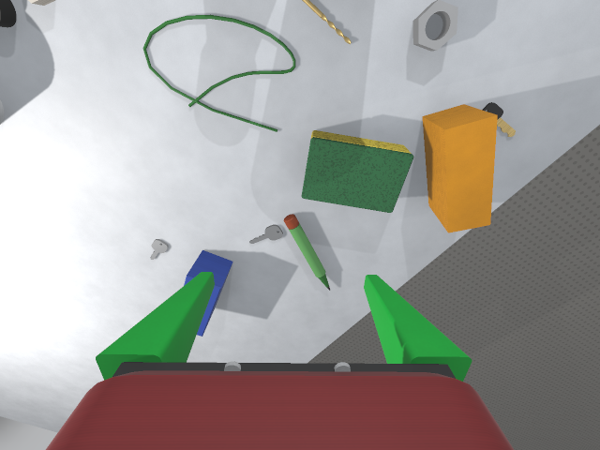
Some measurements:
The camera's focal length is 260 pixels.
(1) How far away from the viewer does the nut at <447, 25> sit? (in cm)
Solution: Roughly 23.4 centimeters.
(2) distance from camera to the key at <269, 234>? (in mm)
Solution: Estimated at 382 millimeters.
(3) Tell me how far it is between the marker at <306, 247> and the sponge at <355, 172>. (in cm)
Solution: Close to 13.6 centimeters.
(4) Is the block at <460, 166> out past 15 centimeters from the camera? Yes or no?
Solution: Yes
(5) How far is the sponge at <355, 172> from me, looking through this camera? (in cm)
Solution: 28.6 centimeters, roughly.
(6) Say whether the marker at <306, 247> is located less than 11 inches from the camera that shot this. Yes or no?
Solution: No
